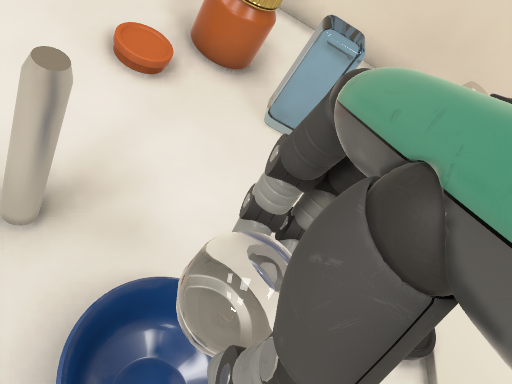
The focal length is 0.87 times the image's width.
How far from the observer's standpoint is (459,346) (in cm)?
41.3

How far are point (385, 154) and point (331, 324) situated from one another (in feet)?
0.142

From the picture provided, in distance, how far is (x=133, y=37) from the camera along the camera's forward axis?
17.79 inches

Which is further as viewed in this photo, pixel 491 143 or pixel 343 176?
pixel 343 176

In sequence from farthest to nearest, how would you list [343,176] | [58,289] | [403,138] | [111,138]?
[111,138], [58,289], [343,176], [403,138]

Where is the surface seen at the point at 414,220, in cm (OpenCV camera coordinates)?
(3.2, 0.6, 9.0)

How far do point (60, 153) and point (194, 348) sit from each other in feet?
0.595

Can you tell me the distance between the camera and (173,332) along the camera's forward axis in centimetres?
28.5

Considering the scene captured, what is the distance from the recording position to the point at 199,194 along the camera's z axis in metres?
0.390

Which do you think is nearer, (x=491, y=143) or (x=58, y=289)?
(x=491, y=143)

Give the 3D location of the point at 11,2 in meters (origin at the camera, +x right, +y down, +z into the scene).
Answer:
(-0.232, -0.179, 0.424)

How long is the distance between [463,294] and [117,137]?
13.63 inches

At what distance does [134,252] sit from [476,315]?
0.276m

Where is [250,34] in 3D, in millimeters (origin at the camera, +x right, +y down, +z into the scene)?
(-6, -175, 499)

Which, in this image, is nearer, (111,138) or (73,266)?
(73,266)

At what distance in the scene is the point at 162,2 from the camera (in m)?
0.557

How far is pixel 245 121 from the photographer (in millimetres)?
488

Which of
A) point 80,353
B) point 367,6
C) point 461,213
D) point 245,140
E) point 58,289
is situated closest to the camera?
point 461,213

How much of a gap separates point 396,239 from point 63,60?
0.631ft

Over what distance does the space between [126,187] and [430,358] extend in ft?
0.980

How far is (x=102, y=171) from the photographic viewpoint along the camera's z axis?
13.97 inches

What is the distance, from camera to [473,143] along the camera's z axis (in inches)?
3.46

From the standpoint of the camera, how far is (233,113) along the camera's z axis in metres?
0.486
